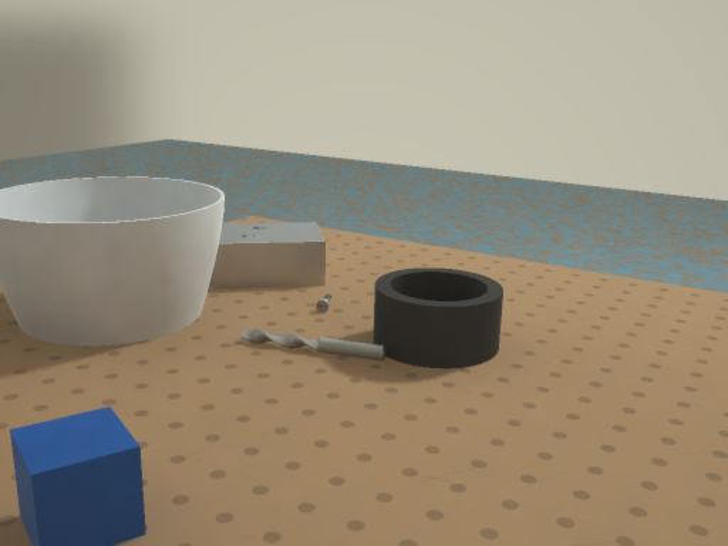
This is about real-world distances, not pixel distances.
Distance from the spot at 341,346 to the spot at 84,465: 26 cm
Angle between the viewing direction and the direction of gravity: 73°
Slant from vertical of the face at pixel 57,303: 15°
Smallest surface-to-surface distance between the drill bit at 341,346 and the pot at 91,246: 5 cm
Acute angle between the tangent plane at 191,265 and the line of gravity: 12°
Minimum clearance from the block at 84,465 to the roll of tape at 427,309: 24 cm
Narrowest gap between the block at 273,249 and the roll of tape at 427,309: 12 cm
